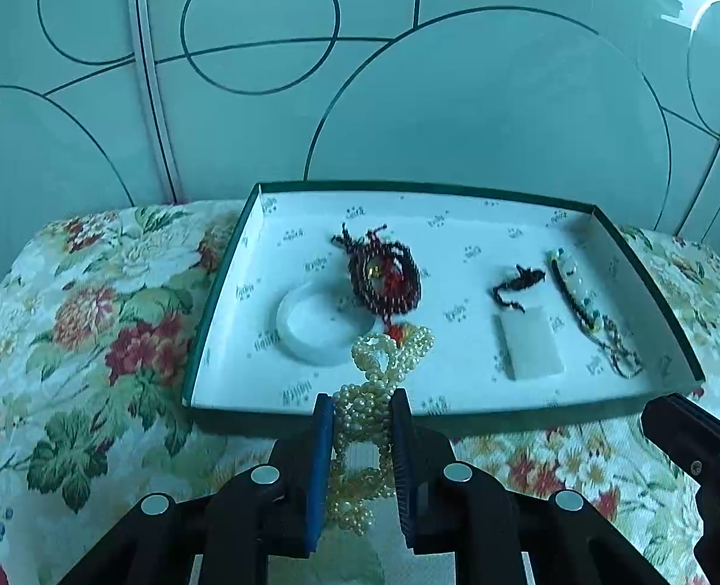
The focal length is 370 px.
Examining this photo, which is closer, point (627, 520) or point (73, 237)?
point (627, 520)

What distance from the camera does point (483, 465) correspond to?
0.569ft

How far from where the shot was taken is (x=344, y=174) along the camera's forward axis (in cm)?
38.3

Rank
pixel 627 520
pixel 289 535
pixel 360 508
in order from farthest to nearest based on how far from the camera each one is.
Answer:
pixel 627 520
pixel 360 508
pixel 289 535

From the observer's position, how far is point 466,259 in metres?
0.290

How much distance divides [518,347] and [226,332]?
19.1 cm

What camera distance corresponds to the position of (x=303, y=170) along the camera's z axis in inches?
14.89

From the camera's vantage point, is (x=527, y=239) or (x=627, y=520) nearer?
(x=627, y=520)

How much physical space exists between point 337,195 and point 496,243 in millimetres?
147

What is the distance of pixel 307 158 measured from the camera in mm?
367

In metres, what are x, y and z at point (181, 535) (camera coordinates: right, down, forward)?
(-0.039, 0.052, 0.060)

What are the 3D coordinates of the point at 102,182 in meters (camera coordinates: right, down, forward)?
(-0.324, -0.144, 0.362)

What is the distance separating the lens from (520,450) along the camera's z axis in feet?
0.586

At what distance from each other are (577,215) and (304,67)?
304mm

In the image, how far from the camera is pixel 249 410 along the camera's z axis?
0.154 meters

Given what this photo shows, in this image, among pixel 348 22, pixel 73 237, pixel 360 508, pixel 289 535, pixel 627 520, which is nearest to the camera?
pixel 289 535

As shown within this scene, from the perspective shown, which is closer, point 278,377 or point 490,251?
point 278,377

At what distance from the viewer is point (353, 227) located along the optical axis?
314 millimetres

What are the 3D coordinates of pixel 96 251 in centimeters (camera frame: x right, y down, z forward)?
(-26.3, -4.6, 29.6)

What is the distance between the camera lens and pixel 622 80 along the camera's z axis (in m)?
0.276

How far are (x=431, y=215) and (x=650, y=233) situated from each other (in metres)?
0.315

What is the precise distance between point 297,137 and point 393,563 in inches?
14.46

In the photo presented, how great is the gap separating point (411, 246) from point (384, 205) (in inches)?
1.94
